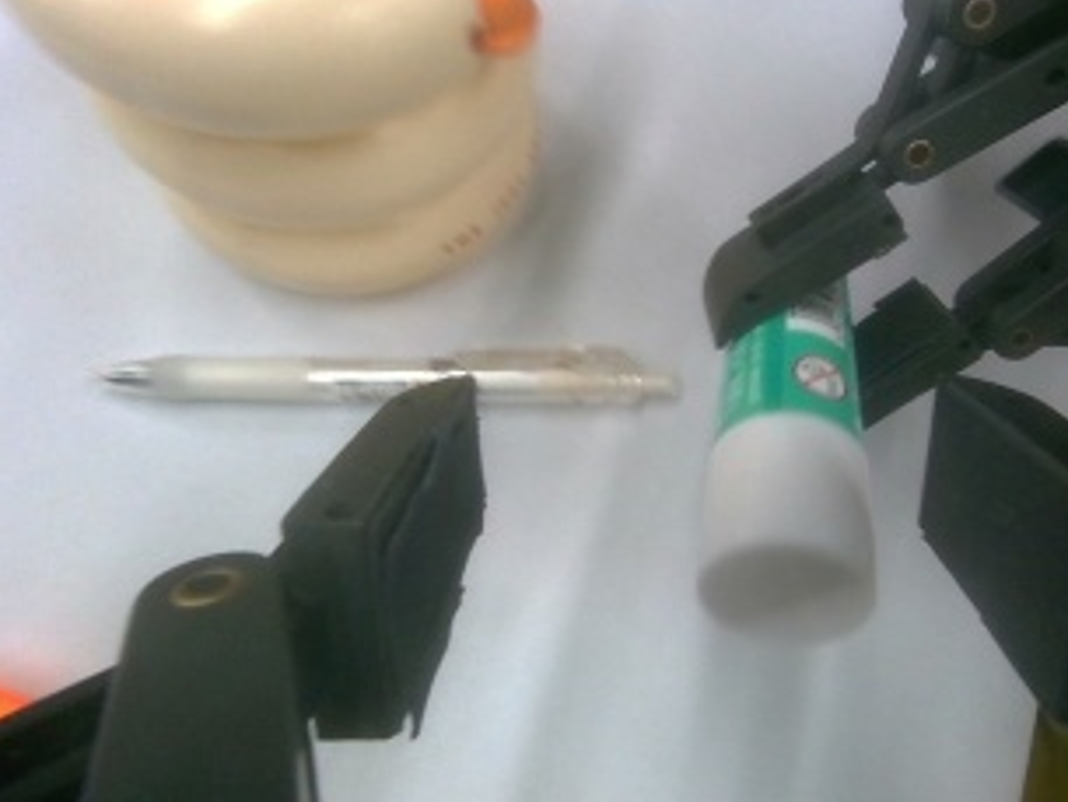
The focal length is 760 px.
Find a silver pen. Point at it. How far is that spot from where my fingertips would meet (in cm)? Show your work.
Where the fingertips would meet: pixel (695, 432), depth ≈ 11.4 cm
Silver pen: pixel (576, 372), depth ≈ 20.4 cm
Ahead = object depth − fingertip depth = 20.4 − 11.4 = 9.0 cm
Right of the fingertips ≈ -2.4 cm
Down from the fingertips ≈ -1.0 cm
Distance = √(ahead² + right² + down²) = √(9.0² + (-2.4)² + (-1.0)²) = 9.4 cm
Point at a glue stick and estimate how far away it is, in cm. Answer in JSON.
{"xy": [768, 443], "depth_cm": 12.5}
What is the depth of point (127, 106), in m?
0.15
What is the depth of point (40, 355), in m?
0.20
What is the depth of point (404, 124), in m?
0.16
